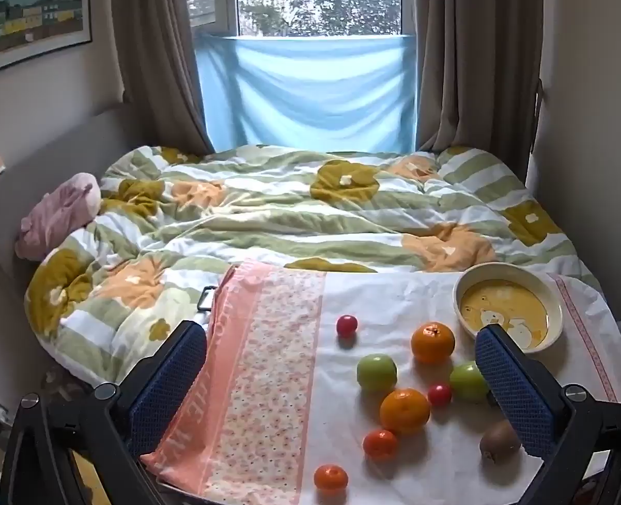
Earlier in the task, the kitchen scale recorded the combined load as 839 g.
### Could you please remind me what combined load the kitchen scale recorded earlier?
839 g

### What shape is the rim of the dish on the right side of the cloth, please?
Round

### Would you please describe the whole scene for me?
The photo shows a bedroom with a bed covered in a striped, flowered quilt, in front of a window with grey-brown curtains and a light blue cloth hung across it. In the foreground, a white and pink cloth holds several round fruit or vegetable items in red, orange, green and brown, along with a dish with a yellow interior. Two black gripper fingers with dark blue textured pads reach in from the left and right.

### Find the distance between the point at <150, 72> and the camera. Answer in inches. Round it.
50

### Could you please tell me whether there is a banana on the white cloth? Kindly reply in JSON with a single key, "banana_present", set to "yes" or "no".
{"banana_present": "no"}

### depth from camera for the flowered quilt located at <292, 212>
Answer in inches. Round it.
41

